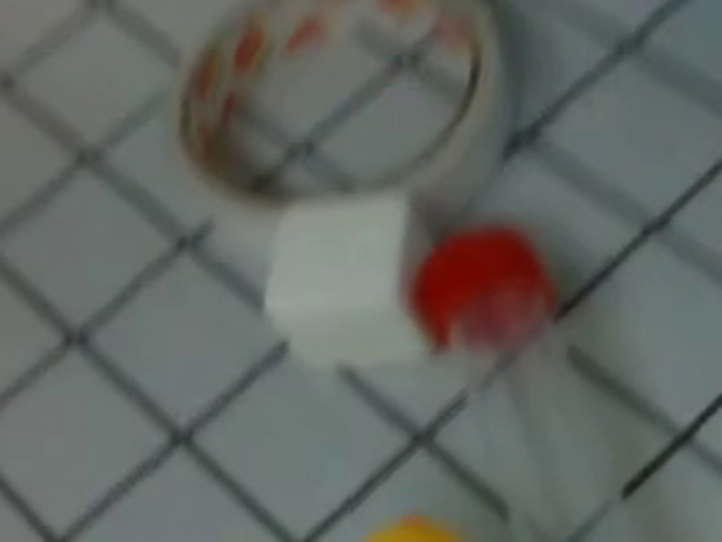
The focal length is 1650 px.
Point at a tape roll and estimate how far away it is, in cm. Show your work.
Position in the image: (315, 50)
Endpoints: (175, 109), (508, 82)
Apparent size = √((508 - 175)² + (109 - 82)²) = 334 px
Physical size ≈ 9.8 cm
Distance from the camera = focal length · physical size / apparent size = 1650 · 9.8 / 334 = 48.4 cm
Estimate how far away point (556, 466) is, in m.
0.388
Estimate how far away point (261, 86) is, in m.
0.482
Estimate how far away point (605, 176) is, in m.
0.433
